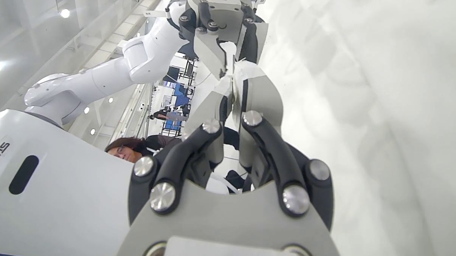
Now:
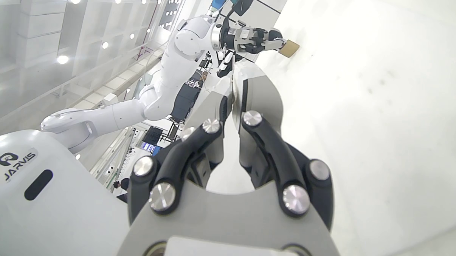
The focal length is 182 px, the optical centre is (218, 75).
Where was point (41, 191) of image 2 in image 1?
[29, 180]
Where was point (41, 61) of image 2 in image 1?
[44, 20]
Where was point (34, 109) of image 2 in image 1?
[56, 67]
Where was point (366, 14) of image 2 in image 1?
out of view
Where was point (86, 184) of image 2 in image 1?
[83, 158]
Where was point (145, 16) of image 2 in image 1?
out of view
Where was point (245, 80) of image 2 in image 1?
moved
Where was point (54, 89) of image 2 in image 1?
[67, 45]
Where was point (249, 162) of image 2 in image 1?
on the gripper
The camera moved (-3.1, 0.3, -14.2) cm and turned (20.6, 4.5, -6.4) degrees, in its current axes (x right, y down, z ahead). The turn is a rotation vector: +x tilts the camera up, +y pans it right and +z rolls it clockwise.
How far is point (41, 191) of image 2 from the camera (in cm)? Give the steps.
Same point in image 1: (29, 180)
Lens distortion: too large to triangulate
Depth ≈ 32.8 cm
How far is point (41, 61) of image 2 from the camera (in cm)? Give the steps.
Same point in image 1: (44, 20)
Lens distortion: too large to triangulate
Depth ≈ 337.0 cm
